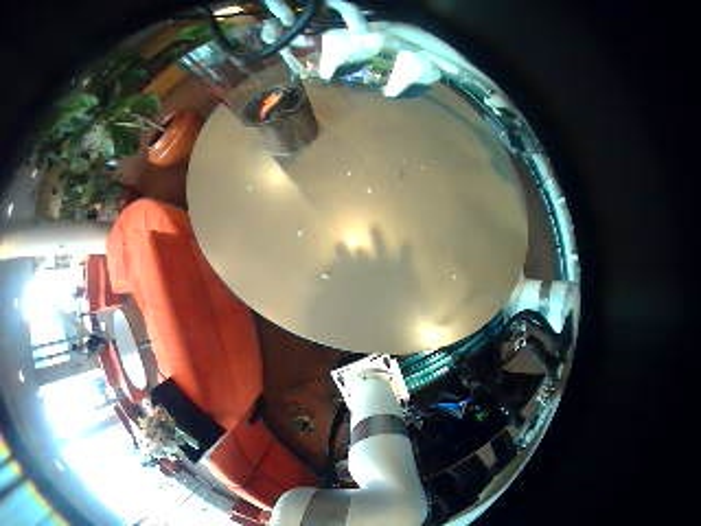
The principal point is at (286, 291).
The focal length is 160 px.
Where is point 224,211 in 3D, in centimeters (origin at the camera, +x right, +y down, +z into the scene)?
(-12.9, -16.9, 31.3)

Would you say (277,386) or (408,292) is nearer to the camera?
(408,292)

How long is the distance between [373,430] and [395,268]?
23.9cm

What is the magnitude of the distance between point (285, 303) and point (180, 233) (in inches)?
35.16

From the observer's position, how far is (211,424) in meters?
0.569

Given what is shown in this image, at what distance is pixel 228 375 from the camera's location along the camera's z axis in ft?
2.597

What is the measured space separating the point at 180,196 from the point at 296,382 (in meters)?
1.997

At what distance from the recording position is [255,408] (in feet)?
3.867

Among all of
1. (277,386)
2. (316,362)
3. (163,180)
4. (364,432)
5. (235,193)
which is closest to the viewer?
(364,432)

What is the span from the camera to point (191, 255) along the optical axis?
2.699 ft

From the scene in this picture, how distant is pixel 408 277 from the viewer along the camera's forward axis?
0.707 ft

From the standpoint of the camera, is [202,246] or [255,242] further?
[202,246]

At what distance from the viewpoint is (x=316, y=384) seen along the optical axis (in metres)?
1.048

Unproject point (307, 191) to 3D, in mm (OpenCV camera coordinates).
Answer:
(38, -172, 255)

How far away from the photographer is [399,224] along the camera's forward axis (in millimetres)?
212

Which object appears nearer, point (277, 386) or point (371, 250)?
point (371, 250)

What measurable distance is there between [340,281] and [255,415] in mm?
1439

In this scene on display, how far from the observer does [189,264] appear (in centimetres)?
78.4

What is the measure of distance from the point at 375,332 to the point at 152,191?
2.653 meters

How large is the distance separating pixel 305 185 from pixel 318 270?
0.153 metres

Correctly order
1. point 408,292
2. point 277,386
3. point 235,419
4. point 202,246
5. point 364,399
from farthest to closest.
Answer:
1. point 277,386
2. point 235,419
3. point 202,246
4. point 364,399
5. point 408,292

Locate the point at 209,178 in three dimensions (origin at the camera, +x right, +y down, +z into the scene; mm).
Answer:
(-184, -271, 322)

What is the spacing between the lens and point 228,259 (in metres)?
0.319
